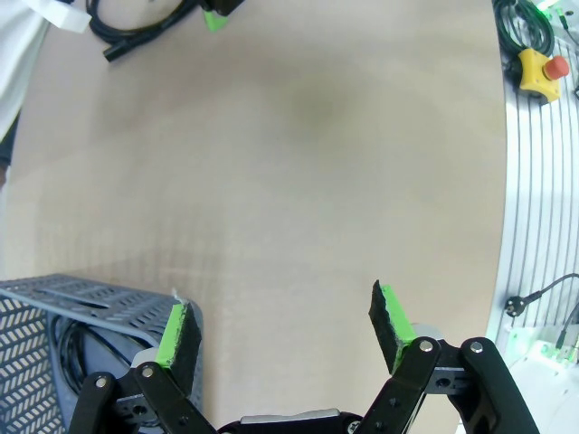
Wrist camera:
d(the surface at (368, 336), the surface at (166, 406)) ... 11 inches
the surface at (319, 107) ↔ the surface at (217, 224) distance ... 6 inches
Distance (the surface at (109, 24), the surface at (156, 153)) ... 8 inches
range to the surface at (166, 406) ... 3 inches
